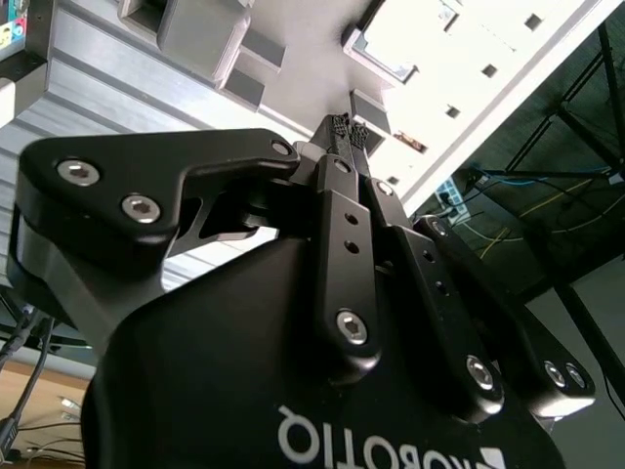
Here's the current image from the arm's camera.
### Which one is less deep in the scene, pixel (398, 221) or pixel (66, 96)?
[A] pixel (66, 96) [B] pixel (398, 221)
[B]

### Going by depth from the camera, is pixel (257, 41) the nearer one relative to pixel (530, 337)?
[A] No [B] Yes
[A]

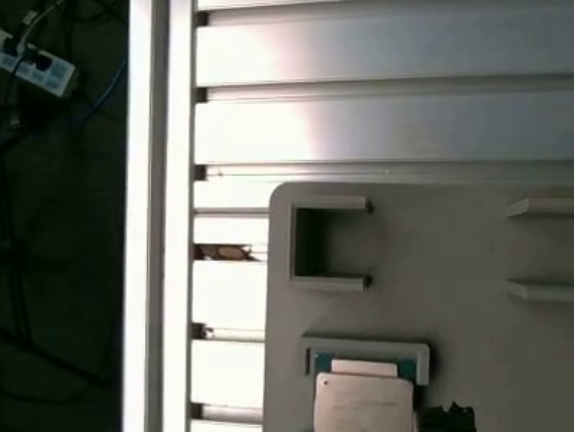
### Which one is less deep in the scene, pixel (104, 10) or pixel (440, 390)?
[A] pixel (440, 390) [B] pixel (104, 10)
[A]

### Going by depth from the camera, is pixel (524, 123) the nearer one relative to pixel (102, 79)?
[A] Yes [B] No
[A]

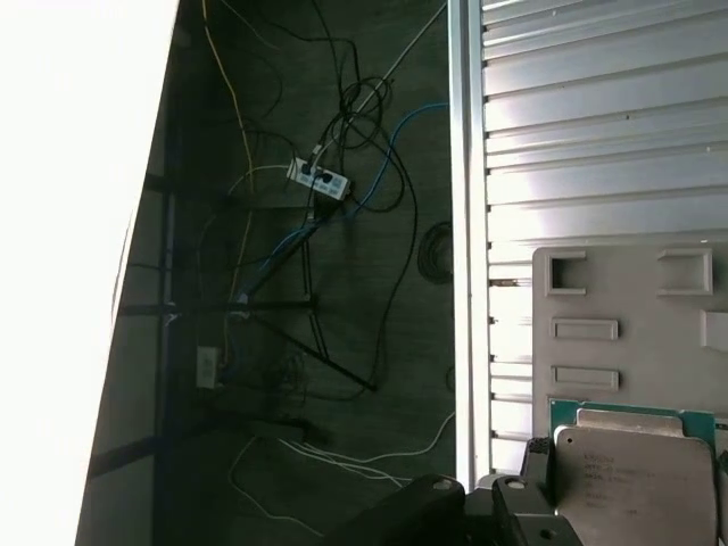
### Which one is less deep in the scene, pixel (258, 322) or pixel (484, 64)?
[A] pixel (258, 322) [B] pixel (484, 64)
[B]

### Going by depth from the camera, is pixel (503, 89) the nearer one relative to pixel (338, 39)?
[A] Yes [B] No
[A]

